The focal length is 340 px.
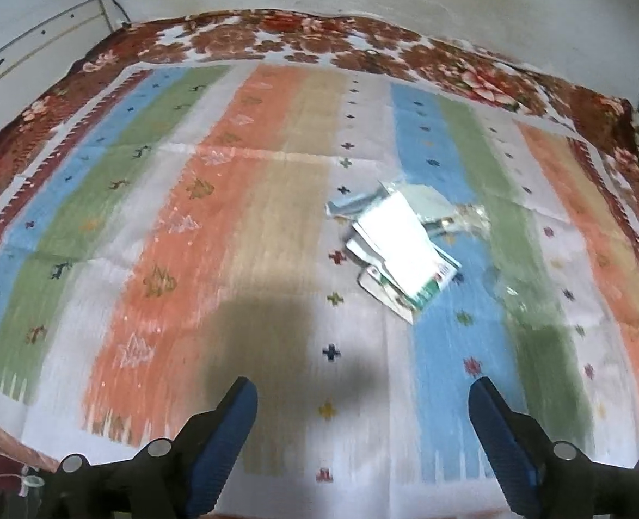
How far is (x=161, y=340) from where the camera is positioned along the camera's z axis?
0.956 ft

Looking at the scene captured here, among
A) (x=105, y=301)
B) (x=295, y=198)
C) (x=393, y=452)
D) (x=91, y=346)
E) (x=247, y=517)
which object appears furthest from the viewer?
(x=295, y=198)

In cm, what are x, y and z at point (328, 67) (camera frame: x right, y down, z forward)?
(0.8, -48.6, 74.4)

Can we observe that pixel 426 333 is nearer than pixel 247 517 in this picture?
No

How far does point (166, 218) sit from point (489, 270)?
41.1 cm

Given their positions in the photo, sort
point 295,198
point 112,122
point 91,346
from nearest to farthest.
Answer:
point 91,346 → point 295,198 → point 112,122

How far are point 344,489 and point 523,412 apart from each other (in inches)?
7.70

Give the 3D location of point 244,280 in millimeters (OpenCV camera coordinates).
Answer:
(-78, 21, 342)

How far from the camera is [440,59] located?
2.722 feet

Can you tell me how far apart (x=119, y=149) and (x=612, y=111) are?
4.679 feet

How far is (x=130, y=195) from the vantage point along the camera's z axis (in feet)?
1.360

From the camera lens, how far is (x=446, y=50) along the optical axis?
33.21 inches

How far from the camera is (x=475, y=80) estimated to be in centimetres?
80.0

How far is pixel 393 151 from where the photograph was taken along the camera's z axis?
51.9cm

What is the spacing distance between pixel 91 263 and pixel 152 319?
125 mm

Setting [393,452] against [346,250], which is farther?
[346,250]

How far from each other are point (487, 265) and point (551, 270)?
0.396 feet

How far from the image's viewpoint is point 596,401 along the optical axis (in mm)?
273

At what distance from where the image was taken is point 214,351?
28.9 centimetres

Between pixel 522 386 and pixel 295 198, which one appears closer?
pixel 522 386

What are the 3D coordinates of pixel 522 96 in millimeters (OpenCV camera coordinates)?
(584, -518, 786)

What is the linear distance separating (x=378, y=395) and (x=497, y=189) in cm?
41.2

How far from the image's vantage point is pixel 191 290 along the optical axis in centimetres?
33.0
